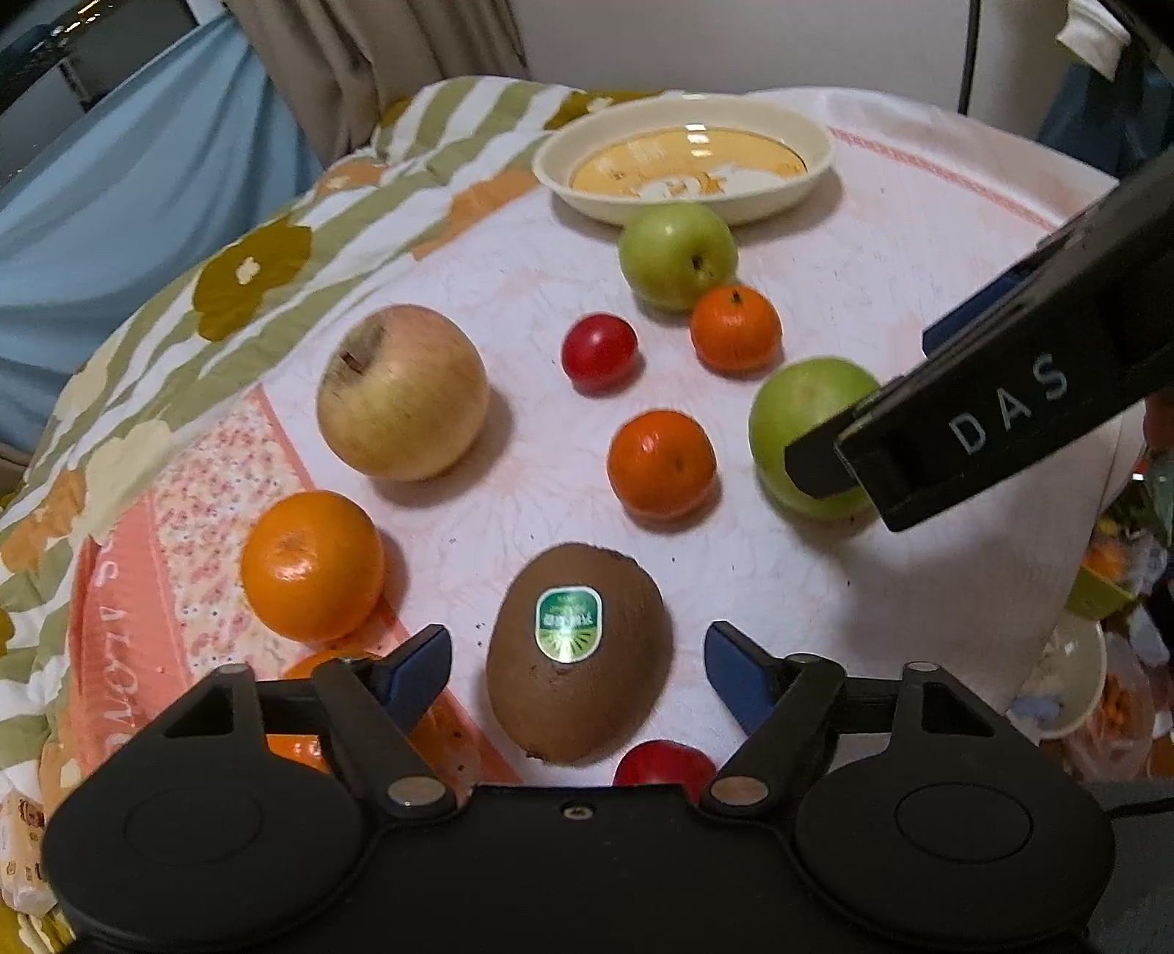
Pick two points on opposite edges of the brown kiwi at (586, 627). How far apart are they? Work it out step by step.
Actual size ≈ 6.4 cm
Edges: (553, 762), (606, 549)
Size in the image = √((606 - 553)² + (762 - 549)²) = 219 px
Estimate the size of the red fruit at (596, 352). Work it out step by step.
Actual size ≈ 3.1 cm
Edges: (561, 352), (636, 352)
Size in the image = 636 - 561 = 75 px
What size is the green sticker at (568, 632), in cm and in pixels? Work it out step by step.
Actual size ≈ 2.1 cm
Edges: (568, 587), (568, 663)
Size in the image = 663 - 587 = 76 px
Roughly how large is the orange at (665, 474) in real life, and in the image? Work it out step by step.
Actual size ≈ 3.6 cm
Edges: (636, 416), (685, 514)
Size in the image = √((685 - 636)² + (514 - 416)²) = 110 px
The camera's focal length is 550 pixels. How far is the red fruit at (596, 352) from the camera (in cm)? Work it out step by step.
Distance from the camera = focal length · actual size / size in the image = 550 · 3.1 / 75 = 22.7 cm
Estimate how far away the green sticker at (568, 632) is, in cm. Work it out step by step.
Distance from the camera = focal length · actual size / size in the image = 550 · 2.1 / 76 = 15.2 cm
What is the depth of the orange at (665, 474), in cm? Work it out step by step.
Distance from the camera = focal length · actual size / size in the image = 550 · 3.6 / 110 = 18.0 cm
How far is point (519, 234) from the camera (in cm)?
32.0
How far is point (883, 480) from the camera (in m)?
0.092
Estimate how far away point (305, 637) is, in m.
0.177
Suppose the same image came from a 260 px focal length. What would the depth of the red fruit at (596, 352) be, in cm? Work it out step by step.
Distance from the camera = focal length · actual size / size in the image = 260 · 3.1 / 75 = 10.7 cm
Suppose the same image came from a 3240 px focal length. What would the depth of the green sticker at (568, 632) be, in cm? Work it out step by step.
Distance from the camera = focal length · actual size / size in the image = 3240 · 2.1 / 76 = 89.5 cm
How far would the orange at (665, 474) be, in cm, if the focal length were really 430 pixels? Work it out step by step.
Distance from the camera = focal length · actual size / size in the image = 430 · 3.6 / 110 = 14.1 cm
